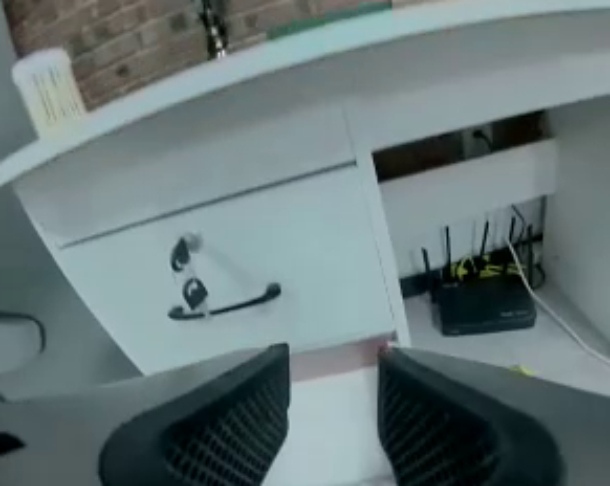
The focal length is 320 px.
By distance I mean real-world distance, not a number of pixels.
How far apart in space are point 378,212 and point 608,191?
0.629 m

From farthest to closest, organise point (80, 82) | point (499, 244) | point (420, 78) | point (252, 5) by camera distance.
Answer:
point (499, 244) → point (80, 82) → point (252, 5) → point (420, 78)

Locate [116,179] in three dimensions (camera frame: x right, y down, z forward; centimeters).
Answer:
(-16.9, -5.2, 25.9)

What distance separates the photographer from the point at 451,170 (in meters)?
0.647

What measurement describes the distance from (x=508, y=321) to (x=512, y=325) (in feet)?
0.062

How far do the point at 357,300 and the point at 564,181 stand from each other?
703mm

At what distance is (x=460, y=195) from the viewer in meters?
0.686

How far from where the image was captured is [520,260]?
846 millimetres

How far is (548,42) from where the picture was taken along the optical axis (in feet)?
0.637

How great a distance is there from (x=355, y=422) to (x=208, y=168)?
1.184 feet

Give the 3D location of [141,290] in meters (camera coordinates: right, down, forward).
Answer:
(-0.174, 0.054, 0.326)

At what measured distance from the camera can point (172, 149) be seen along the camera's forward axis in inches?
9.63

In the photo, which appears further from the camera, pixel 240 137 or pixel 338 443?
pixel 338 443

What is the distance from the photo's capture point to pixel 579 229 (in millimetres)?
636

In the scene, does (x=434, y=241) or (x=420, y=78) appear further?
(x=434, y=241)

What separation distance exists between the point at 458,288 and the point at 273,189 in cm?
79.4

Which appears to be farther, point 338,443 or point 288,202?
point 338,443

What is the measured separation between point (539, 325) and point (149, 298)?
0.897m

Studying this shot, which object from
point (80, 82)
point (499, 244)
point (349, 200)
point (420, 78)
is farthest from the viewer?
point (499, 244)

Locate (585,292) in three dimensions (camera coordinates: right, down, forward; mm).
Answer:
(737, 161, 670)

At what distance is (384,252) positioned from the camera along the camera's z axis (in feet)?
0.967

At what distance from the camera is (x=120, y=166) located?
252 mm

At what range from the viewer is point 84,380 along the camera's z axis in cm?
71.8
